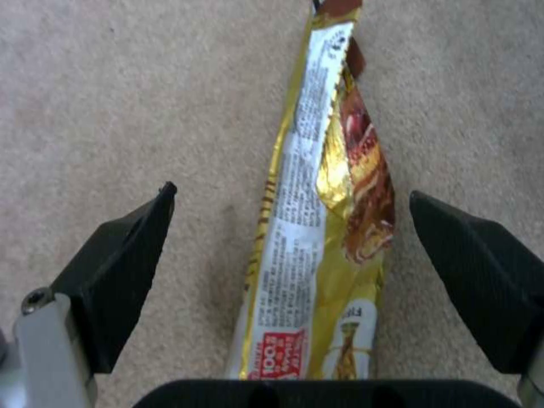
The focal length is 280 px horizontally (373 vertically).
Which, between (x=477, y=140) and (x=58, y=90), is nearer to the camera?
(x=477, y=140)

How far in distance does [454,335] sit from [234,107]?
141 millimetres

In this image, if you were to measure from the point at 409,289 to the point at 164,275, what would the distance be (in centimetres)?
11.8

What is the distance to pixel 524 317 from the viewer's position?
0.07m

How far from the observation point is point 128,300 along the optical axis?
8.6 centimetres

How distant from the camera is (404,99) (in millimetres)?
153

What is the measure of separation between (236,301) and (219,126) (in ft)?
0.24

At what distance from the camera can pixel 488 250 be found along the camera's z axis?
0.08 m

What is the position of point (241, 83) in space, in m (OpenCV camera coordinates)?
(-0.019, -0.055, 0.166)

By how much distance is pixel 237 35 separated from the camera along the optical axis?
17.9 centimetres

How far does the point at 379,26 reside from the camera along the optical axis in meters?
0.17

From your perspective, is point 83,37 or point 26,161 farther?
point 83,37

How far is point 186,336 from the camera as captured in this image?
0.404 ft

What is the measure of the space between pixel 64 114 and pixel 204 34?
0.10 metres

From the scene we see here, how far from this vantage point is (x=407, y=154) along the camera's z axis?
0.469 feet

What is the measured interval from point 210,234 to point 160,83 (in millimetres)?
85

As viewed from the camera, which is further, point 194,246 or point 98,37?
point 98,37

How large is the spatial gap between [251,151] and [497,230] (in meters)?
0.11

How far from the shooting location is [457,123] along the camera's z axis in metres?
0.15

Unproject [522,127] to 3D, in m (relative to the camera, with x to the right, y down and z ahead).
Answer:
(0.131, -0.031, 0.142)

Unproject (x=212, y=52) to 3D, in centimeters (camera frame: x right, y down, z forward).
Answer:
(-3.8, -7.4, 17.6)
